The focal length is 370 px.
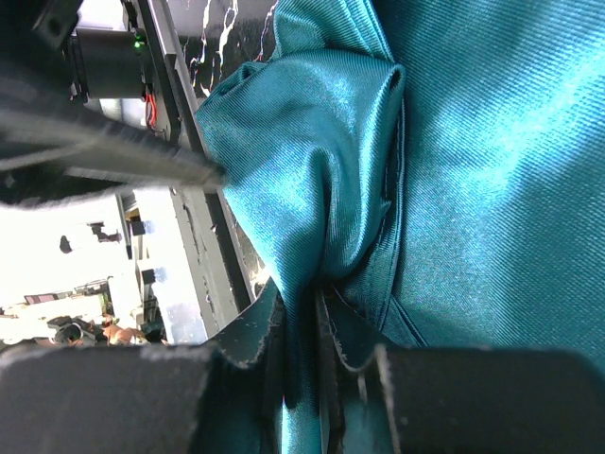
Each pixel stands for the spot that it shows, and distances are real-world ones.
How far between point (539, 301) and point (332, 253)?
0.056 meters

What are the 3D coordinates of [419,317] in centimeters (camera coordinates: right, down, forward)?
(3.4, 2.6, 11.1)

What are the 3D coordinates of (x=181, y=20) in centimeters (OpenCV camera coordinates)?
(-9.3, -15.8, 27.5)

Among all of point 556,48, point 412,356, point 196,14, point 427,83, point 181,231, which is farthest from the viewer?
point 181,231

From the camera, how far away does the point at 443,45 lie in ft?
0.291

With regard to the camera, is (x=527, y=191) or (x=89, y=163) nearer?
(x=527, y=191)

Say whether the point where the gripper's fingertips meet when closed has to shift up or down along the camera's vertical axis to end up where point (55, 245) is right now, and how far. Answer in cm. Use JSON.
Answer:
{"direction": "down", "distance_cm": 7.5}

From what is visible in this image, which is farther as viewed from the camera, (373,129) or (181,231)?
(181,231)

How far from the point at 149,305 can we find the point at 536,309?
95.7 cm

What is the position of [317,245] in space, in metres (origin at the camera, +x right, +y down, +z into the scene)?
(0.003, 0.004, 0.113)

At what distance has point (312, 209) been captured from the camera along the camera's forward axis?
110 millimetres

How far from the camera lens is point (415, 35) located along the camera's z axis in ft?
0.312

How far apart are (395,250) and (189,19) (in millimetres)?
241

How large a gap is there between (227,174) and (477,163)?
75 mm

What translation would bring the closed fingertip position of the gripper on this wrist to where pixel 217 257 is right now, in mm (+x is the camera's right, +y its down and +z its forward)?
(-69, 2, 146)

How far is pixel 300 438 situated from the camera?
0.387 feet

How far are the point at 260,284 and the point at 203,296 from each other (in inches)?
5.82

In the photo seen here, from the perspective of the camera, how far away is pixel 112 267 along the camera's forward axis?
8.481ft

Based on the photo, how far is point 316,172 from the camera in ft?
0.356

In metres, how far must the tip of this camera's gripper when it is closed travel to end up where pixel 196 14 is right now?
0.203

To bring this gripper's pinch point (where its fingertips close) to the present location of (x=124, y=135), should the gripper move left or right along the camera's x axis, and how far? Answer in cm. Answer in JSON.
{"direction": "left", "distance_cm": 4.6}

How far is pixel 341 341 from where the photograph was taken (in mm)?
79

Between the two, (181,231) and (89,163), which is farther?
(181,231)

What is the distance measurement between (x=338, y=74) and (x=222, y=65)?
5.41 inches

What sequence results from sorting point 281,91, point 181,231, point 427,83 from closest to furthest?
point 427,83
point 281,91
point 181,231

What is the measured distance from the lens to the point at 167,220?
471 mm

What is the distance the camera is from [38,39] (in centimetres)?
13.2
